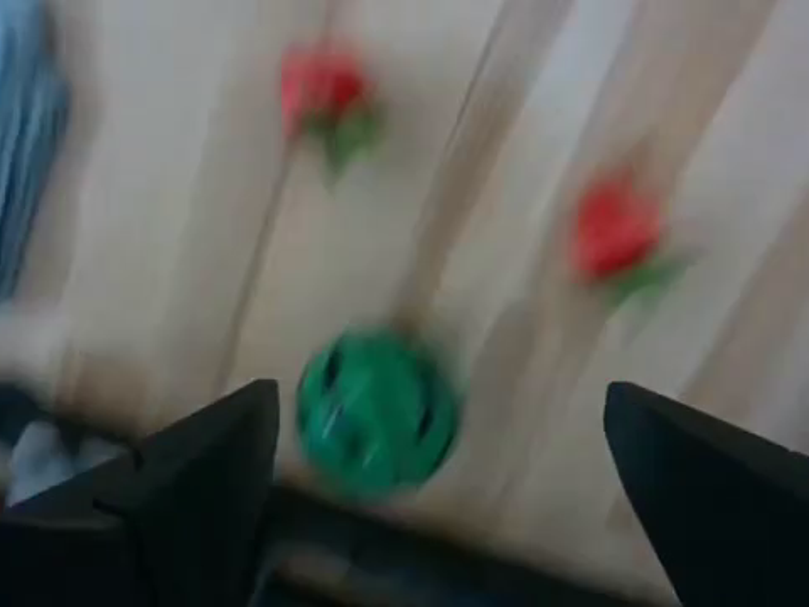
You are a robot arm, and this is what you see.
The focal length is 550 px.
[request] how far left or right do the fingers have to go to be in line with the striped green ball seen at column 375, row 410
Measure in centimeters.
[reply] left 1.7
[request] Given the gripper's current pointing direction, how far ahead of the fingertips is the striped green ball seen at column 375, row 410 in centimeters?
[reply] 6.9
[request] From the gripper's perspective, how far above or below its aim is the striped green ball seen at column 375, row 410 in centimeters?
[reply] down 4.2
